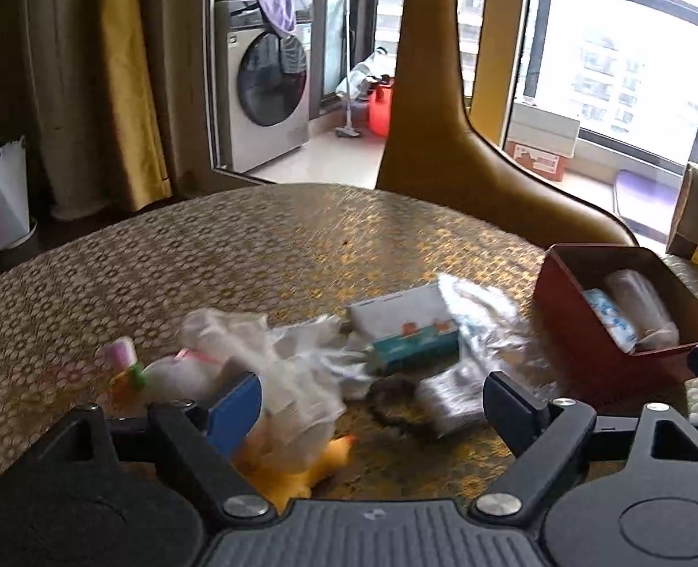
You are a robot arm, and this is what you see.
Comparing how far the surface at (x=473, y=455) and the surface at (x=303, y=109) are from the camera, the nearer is the surface at (x=473, y=455).
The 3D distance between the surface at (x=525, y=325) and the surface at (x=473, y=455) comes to 0.17 meters.
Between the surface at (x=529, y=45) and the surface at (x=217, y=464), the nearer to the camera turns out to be the surface at (x=217, y=464).
